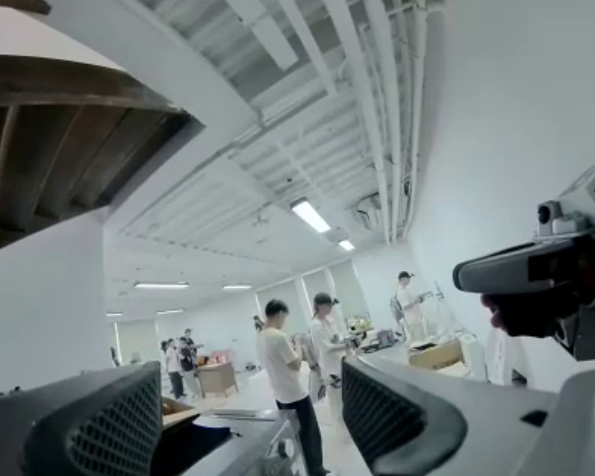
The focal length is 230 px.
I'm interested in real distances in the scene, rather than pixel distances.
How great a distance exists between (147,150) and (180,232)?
156.1 cm

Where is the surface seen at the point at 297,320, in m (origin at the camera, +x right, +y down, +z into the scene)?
(0.027, 1.707, 4.578)

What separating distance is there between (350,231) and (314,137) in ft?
8.344

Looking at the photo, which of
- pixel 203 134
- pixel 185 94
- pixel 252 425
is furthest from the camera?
pixel 203 134

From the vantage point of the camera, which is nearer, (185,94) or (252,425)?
(252,425)

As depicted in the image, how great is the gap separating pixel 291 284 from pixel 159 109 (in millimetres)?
4260

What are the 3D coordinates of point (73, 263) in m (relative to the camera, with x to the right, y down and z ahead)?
(-1.628, 0.167, 1.197)

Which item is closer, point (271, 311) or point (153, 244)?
point (271, 311)

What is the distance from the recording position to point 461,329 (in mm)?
2841

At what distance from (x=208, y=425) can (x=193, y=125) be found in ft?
5.382

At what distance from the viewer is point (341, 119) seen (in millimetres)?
1847

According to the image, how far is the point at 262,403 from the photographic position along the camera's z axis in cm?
292.8

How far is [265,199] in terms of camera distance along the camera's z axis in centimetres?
227.5

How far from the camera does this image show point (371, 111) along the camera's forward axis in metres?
1.358

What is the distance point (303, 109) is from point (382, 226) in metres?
3.333

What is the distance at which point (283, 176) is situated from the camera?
238.4 cm

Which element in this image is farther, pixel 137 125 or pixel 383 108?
pixel 383 108

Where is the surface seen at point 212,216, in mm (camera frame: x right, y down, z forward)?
(-1016, -275, 2629)

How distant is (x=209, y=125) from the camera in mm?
1190

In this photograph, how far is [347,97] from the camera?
1.651 m

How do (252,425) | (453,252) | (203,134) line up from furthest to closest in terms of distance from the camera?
(453,252) > (203,134) > (252,425)

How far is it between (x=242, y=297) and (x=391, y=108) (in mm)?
4788

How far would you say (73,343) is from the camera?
101.7cm
